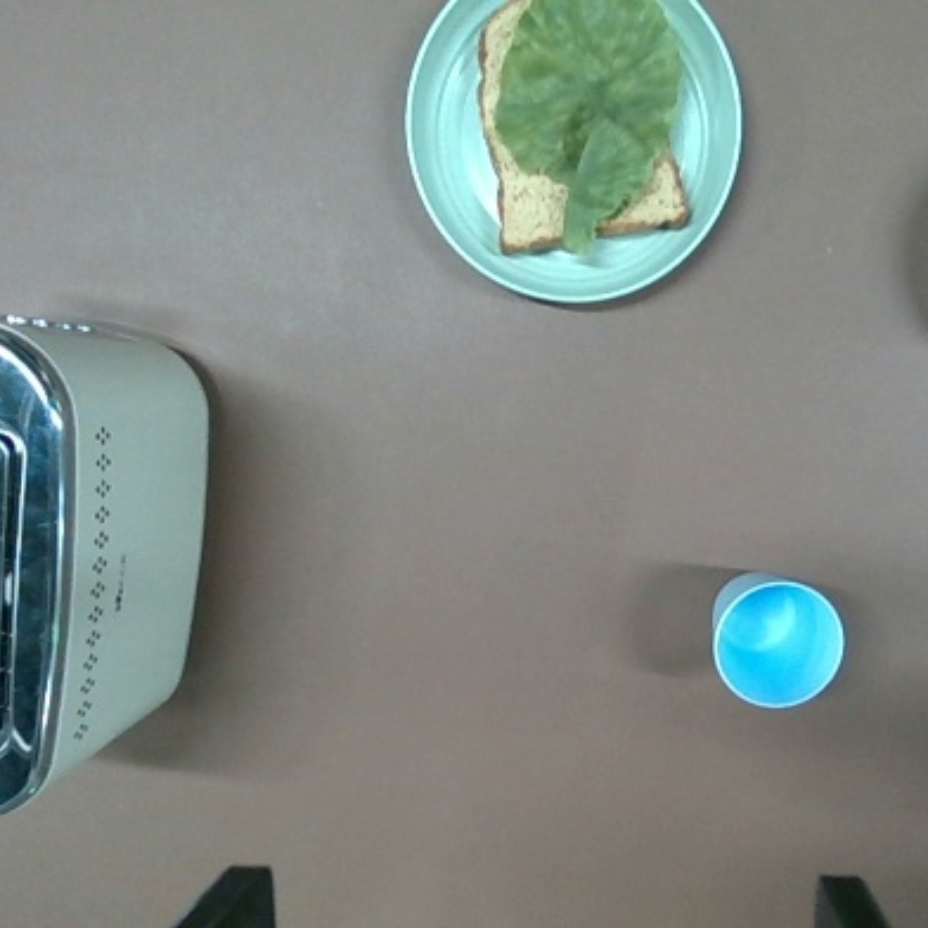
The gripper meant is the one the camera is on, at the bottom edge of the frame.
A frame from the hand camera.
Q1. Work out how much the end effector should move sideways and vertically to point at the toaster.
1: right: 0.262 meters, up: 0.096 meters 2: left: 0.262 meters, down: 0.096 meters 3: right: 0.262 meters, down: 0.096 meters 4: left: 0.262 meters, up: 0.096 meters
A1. 4

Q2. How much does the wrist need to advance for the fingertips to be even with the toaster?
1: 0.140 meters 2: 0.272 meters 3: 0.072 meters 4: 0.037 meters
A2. 2

